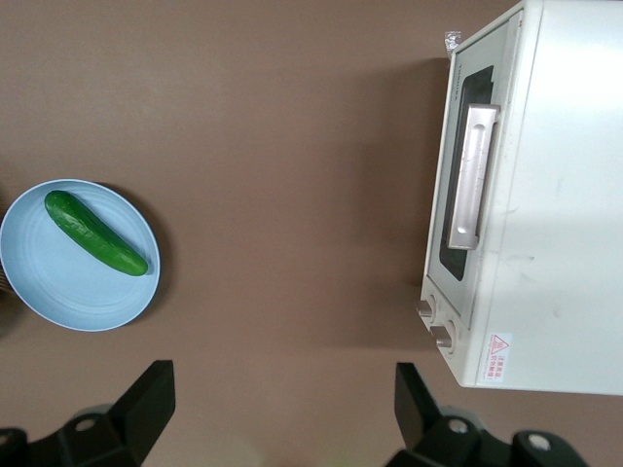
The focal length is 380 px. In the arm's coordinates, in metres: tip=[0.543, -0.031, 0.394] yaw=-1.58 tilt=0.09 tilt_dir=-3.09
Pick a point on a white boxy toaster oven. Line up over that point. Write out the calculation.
White boxy toaster oven: at (520, 306)
Where the gripper would land: (308, 211)
Gap right in the picture ≈ 0.203 m
Gap up in the picture ≈ -0.062 m
Picture right, in the arm's axes = (cos(yaw), sin(yaw)) = (cos(-1.58), sin(-1.58)) = (-0.009, -1.000)
Picture up, in the arm's axes = (-sin(yaw), cos(yaw)) = (1.000, -0.009)
Move = gap right × picture right + gap up × picture up = 0.203 × (-0.009, -1.000) + (-0.062) × (1.000, -0.009) = (-0.064, -0.202) m
New position = tip + move = (0.543, -0.031) + (-0.064, -0.202) = (0.479, -0.233) m
Distance to move = √((-0.064)² + (-0.202)²) = 0.212 m
Already lined up (within 0.02 m)? 0.212 ≥ 0.02, so no
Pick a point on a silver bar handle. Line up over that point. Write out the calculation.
Silver bar handle: at (481, 121)
Where the gripper would land: (308, 211)
Gap right in the picture ≈ 0.158 m
Gap up in the picture ≈ 0.108 m
Picture right, in the arm's axes = (cos(yaw), sin(yaw)) = (cos(-1.58), sin(-1.58)) = (-0.009, -1.000)
Picture up, in the arm's axes = (-sin(yaw), cos(yaw)) = (1.000, -0.009)
Move = gap right × picture right + gap up × picture up = 0.158 × (-0.009, -1.000) + 0.108 × (1.000, -0.009) = (0.107, -0.159) m
New position = tip + move = (0.543, -0.031) + (0.107, -0.159) = (0.650, -0.190) m
Distance to move = √(0.107² + (-0.159)²) = 0.192 m
Already lined up (within 0.02 m)? 0.192 ≥ 0.02, so no
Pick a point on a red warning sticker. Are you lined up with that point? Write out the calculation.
Red warning sticker: at (498, 349)
Where the gripper would land: (308, 211)
Gap right in the picture ≈ 0.188 m
Gap up in the picture ≈ -0.107 m
Picture right, in the arm's axes = (cos(yaw), sin(yaw)) = (cos(-1.58), sin(-1.58)) = (-0.009, -1.000)
Picture up, in the arm's axes = (-sin(yaw), cos(yaw)) = (1.000, -0.009)
Move = gap right × picture right + gap up × picture up = 0.188 × (-0.009, -1.000) + (-0.107) × (1.000, -0.009) = (-0.109, -0.187) m
New position = tip + move = (0.543, -0.031) + (-0.109, -0.187) = (0.434, -0.218) m
Distance to move = √((-0.109)² + (-0.187)²) = 0.216 m
Lined up (within 0.02 m)? 0.216 ≥ 0.02, so no
